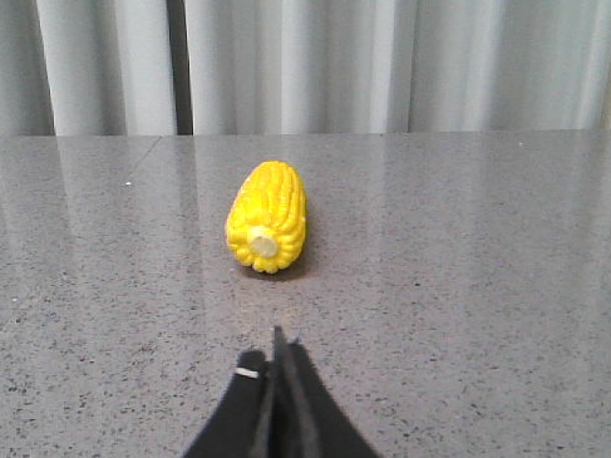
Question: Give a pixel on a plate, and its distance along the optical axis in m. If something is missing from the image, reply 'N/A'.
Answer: N/A

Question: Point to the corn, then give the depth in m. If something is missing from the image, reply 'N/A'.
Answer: (266,215), 0.379 metres

